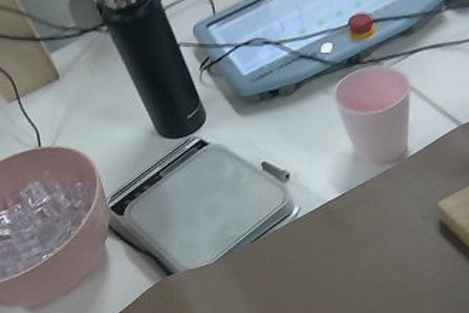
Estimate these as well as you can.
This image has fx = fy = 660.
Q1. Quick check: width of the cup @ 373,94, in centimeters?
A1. 6.6 cm.

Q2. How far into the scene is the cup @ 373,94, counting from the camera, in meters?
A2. 0.687 m.

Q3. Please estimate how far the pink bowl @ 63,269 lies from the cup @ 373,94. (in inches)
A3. 14.2 in.

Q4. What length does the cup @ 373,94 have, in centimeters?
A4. 10.2 cm.

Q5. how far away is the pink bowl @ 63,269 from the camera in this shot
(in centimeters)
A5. 63.2 cm.

